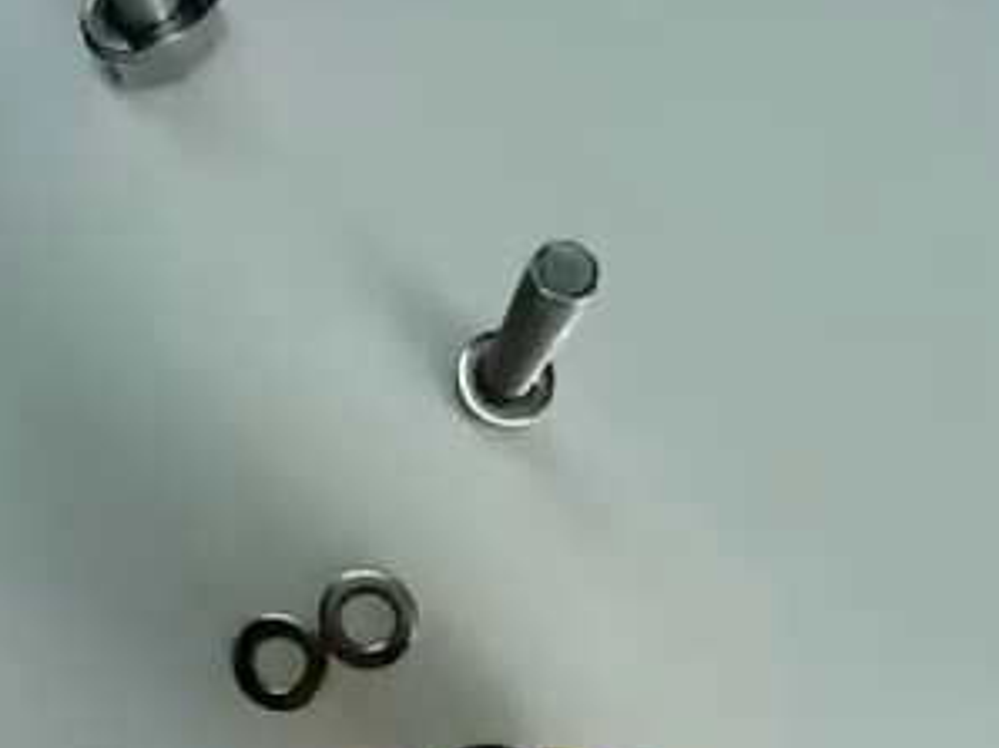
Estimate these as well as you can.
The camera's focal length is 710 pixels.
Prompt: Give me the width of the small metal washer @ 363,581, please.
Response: Just about 20 mm.

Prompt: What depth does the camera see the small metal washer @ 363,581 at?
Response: It's roughly 142 mm from the lens.

